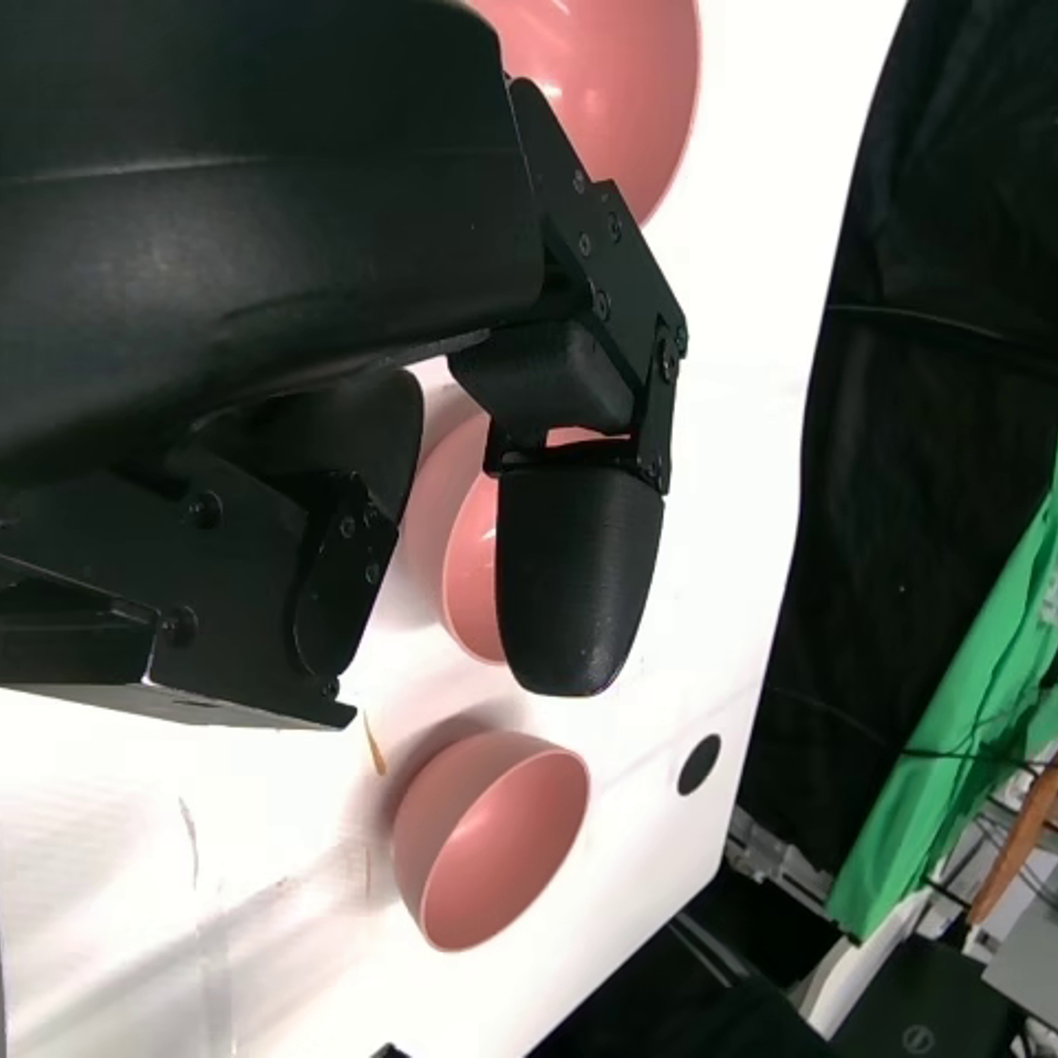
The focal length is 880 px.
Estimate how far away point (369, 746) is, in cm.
42.0
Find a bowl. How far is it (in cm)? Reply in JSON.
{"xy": [468, 805], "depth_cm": 40.8}
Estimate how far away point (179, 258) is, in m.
0.061
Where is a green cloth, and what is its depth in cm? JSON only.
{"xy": [981, 710], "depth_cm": 97.7}
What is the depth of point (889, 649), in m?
0.996
